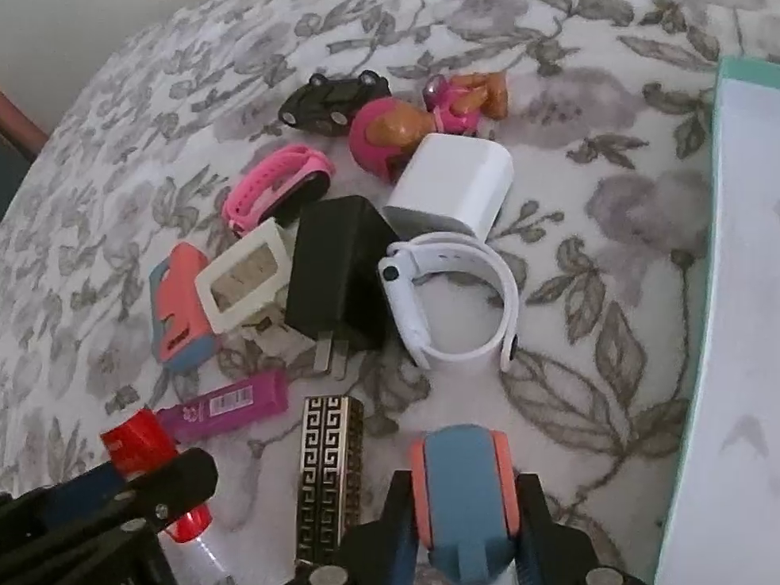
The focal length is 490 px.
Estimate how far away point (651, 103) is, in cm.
20.5
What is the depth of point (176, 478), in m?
0.139
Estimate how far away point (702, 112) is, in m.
0.196
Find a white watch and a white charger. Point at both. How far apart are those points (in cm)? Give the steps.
White watch: pixel (435, 252), depth ≈ 19.0 cm
White charger: pixel (452, 184), depth ≈ 18.8 cm
Gap in the image plane ≈ 2.9 cm
Depth gap = 19.0 - 18.8 = 0.2 cm
Distance = √(gap in the image plane² + depth gap²) = √(2.9² + 0.2²) = 2.9 cm
